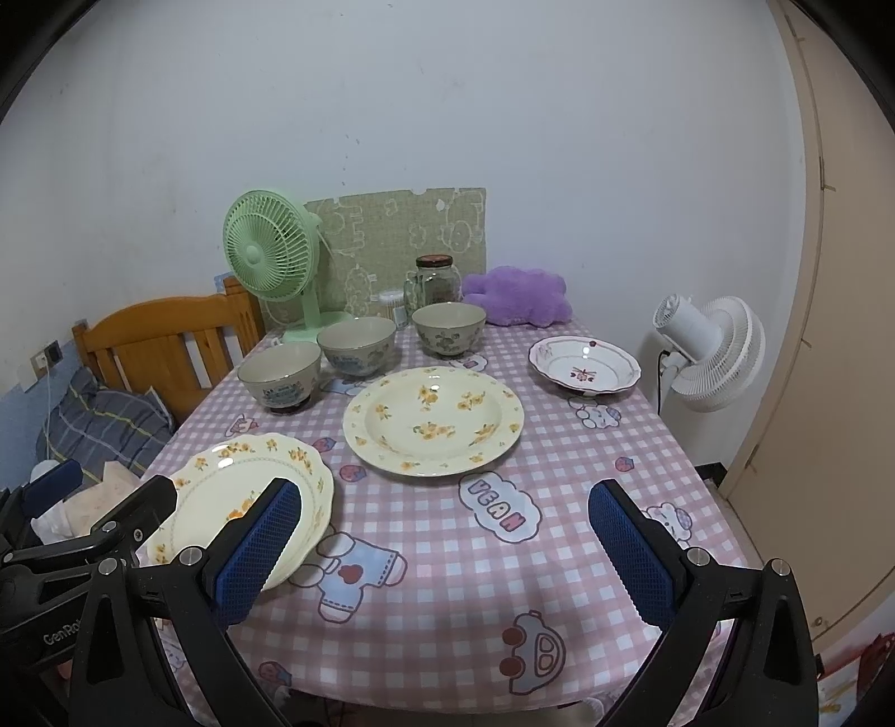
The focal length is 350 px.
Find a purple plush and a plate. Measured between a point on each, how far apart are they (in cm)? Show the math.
Purple plush: at (514, 296), depth ≈ 65.9 cm
Plate: at (433, 420), depth ≈ 42.1 cm
Gap across the image ≈ 26.4 cm
Depth gap = 65.9 − 42.1 = 23.8 cm
Total distance = √(gap across the image² + depth gap²) = √(26.4² + 23.8²) = 35.5 cm
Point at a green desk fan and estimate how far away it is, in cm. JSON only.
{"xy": [272, 238], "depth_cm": 47.4}
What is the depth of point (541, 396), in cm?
46.4
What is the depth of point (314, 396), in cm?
48.8
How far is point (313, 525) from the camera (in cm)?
26.9
